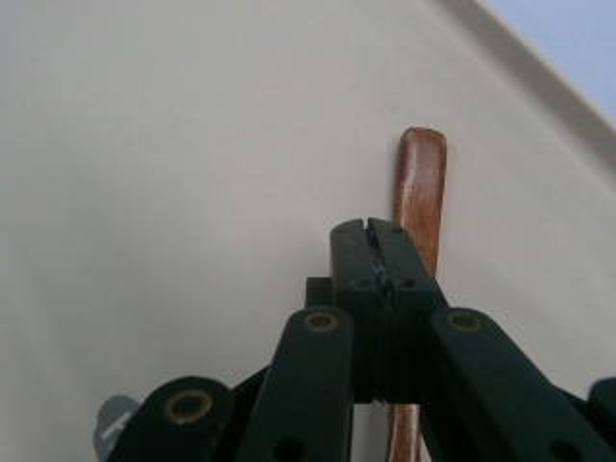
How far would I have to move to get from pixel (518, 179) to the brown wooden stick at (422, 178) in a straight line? About 34 millimeters.
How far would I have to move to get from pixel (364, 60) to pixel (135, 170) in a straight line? About 97 millimeters.
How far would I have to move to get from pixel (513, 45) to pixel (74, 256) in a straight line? About 175 millimeters.
